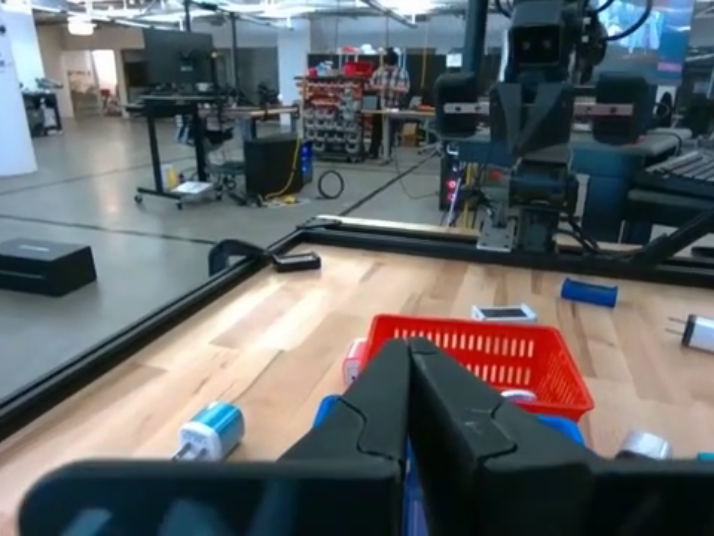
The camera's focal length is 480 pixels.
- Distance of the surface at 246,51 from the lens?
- Roughly 4.852 m from the viewpoint.
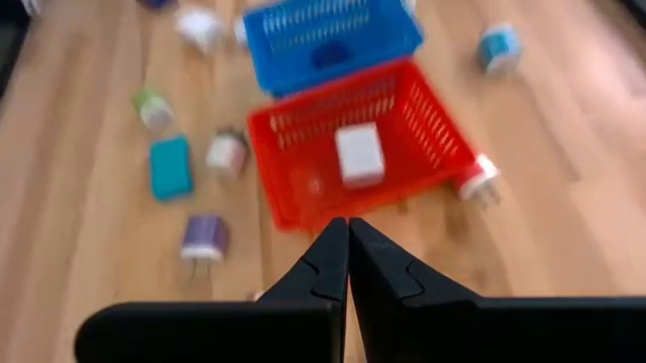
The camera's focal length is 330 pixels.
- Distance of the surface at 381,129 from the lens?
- Roughly 0.321 m from the viewpoint.
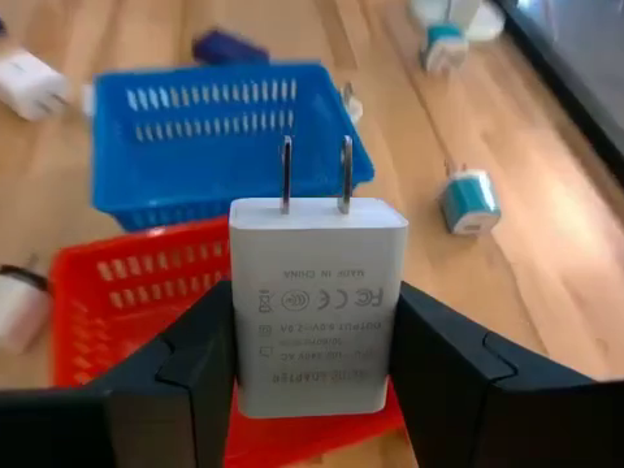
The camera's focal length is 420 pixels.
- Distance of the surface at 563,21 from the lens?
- Roughly 2.400 m from the viewpoint.
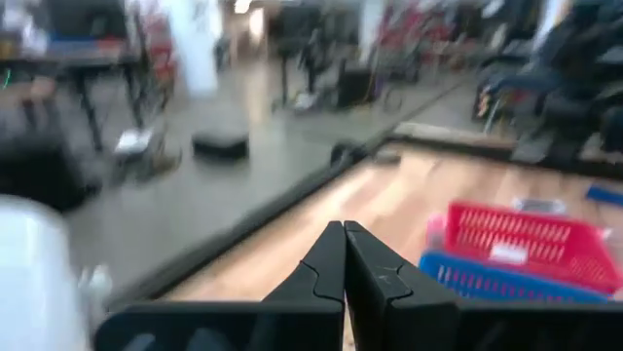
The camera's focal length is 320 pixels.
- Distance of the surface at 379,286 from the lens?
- Roughly 0.064 m from the viewpoint.
